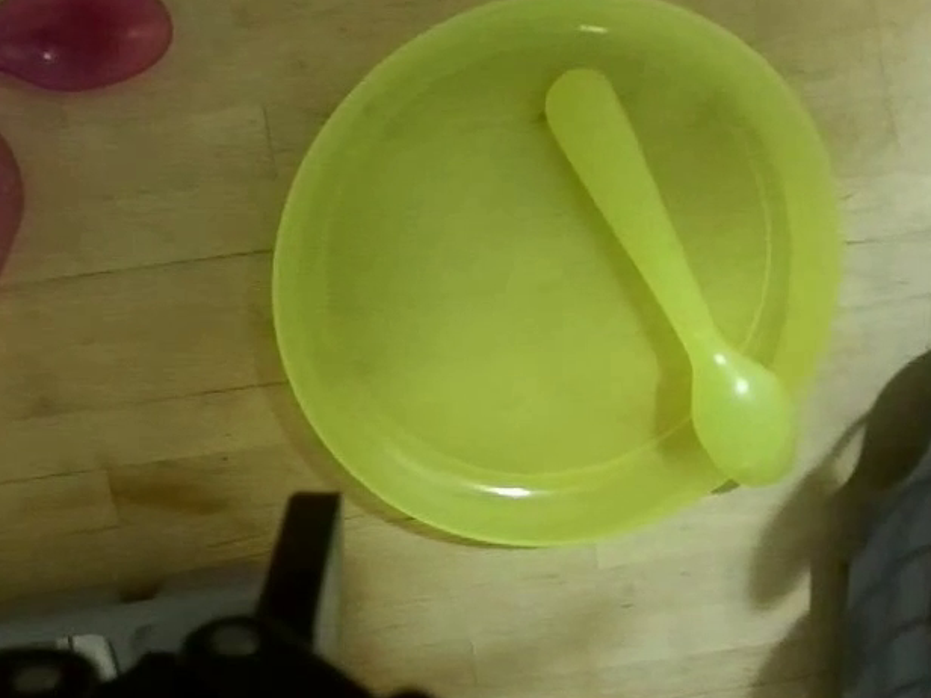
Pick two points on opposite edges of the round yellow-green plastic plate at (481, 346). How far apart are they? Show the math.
Real span ≈ 18.3 cm
Edge pixels: (274, 267), (838, 267)
Span in pixels = 838 − 274 = 564 px
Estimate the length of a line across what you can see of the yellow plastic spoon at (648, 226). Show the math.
Real span ≈ 15.5 cm
Edge pixels: (570, 70), (775, 479)
Span in pixels = √((775 − 570)² + (479 − 70)²) = 457 px
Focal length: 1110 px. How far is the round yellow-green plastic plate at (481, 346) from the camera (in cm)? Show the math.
Distance = focal length × real span ÷ span in pixels = 1110 × 18.3 ÷ 564 = 36.0 cm
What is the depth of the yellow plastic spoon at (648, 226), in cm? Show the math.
Distance = focal length × real span ÷ span in pixels = 1110 × 15.5 ÷ 457 = 37.6 cm
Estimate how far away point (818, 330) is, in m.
0.369
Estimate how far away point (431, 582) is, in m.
0.421
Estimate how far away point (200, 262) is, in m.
0.363
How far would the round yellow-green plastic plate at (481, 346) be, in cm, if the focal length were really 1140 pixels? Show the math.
Distance = focal length × real span ÷ span in pixels = 1140 × 18.3 ÷ 564 = 37.0 cm
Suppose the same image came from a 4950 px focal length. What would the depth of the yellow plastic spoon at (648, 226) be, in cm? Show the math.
Distance = focal length × real span ÷ span in pixels = 4950 × 15.5 ÷ 457 = 167.9 cm
